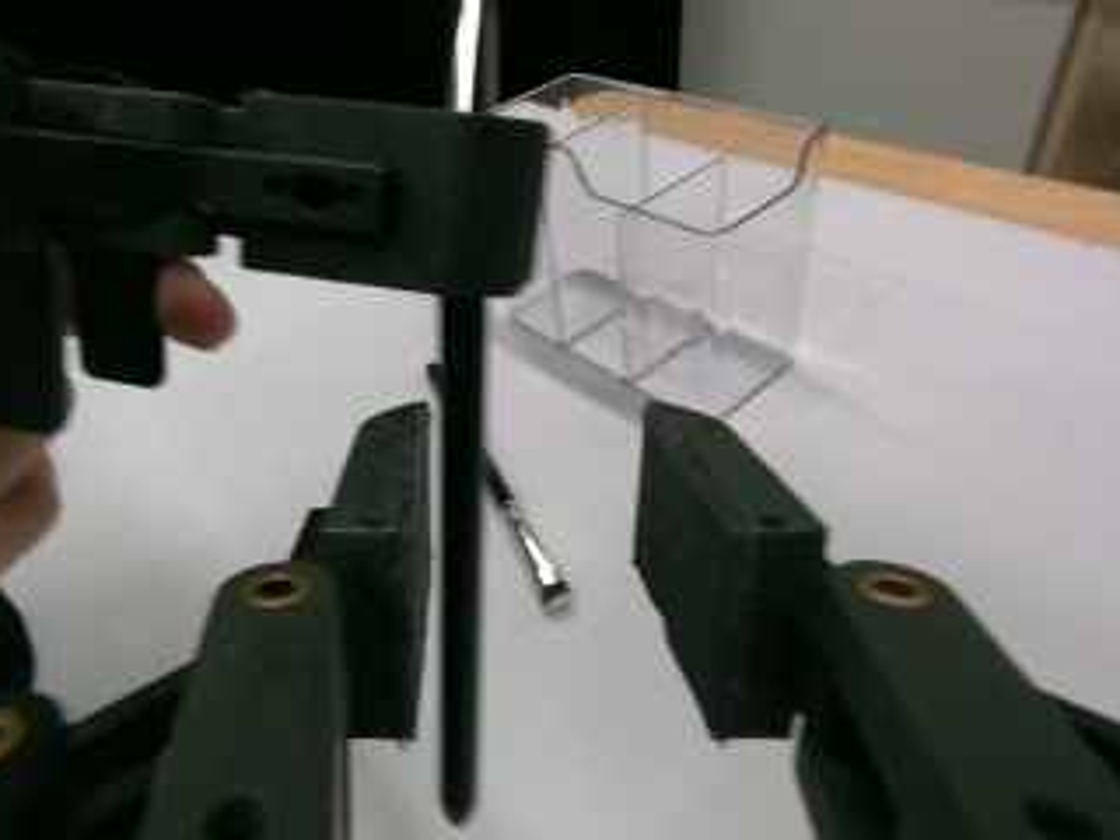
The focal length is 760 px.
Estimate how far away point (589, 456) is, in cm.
30.0
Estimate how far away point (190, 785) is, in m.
0.05
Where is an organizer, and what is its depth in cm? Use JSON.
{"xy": [666, 288], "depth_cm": 27.4}
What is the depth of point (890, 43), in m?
1.30
